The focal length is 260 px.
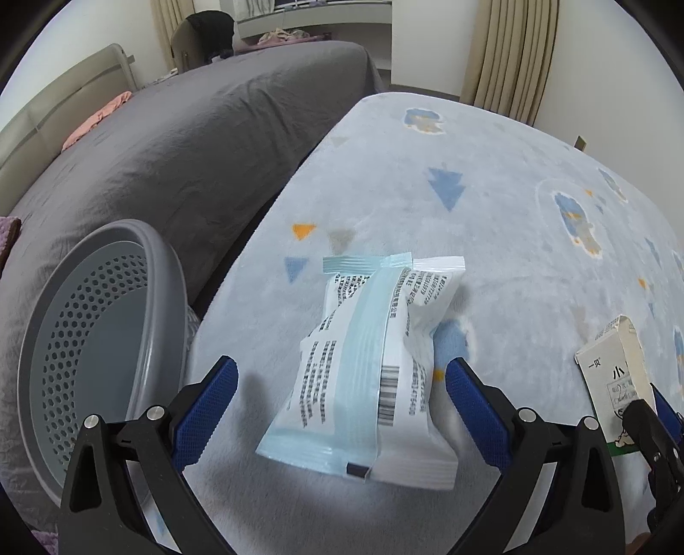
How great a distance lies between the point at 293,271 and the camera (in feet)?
0.494

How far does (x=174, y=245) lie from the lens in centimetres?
36.7

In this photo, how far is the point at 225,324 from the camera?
0.440 feet

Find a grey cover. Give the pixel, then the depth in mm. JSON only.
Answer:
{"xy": [171, 150], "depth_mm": 306}

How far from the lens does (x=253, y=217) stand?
561 mm

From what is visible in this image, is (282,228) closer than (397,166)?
Yes

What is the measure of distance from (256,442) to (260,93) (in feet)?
1.925

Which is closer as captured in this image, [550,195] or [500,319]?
[500,319]

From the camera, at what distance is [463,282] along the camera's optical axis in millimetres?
143

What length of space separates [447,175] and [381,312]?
0.164 m

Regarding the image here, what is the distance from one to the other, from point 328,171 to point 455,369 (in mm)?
176

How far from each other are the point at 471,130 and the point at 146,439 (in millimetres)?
378

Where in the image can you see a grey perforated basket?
(90,342)

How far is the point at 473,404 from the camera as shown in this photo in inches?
3.16

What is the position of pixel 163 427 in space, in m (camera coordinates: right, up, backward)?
(-0.054, -0.043, -0.057)

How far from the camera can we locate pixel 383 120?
26.2cm

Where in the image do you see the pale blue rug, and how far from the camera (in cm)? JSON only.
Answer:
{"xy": [492, 239], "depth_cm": 16.0}

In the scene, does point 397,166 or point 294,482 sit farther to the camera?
point 397,166

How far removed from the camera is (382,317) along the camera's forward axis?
0.096 metres

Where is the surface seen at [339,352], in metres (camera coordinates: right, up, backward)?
(-0.001, -0.024, -0.094)
